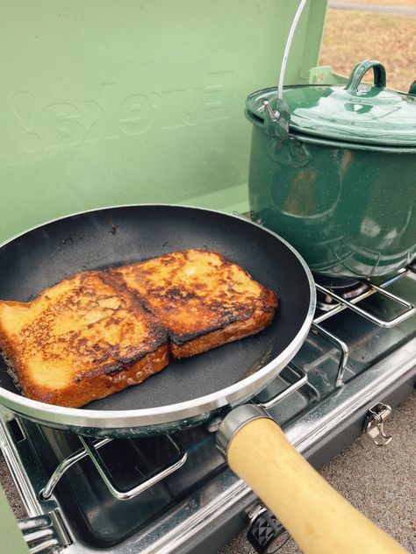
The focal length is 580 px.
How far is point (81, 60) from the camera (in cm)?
51.3
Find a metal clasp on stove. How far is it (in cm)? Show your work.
Location: (377, 424)
Edges: (377, 445), (378, 402)
Size in pixels = √((378 - 377)² + (445 - 402)²) = 43 px
Real size ≈ 3.6 cm
Distance = focal length × real size / size in pixels = 580 × 3.6 / 43 = 48.6 cm
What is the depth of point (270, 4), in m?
0.606
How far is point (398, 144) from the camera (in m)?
0.441
